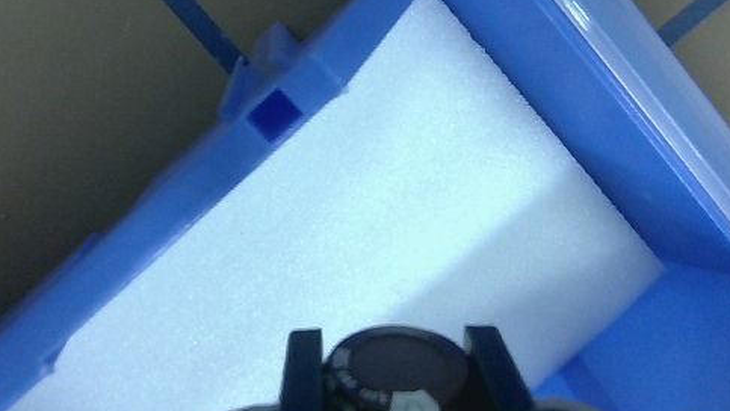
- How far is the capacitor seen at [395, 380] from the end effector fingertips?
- 3.0 centimeters
